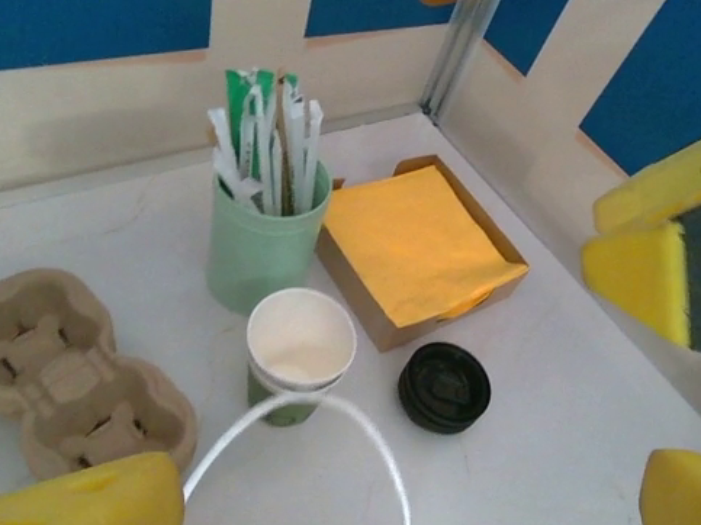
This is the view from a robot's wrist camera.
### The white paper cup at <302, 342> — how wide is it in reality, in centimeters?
8.6

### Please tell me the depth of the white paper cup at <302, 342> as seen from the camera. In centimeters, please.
46.1

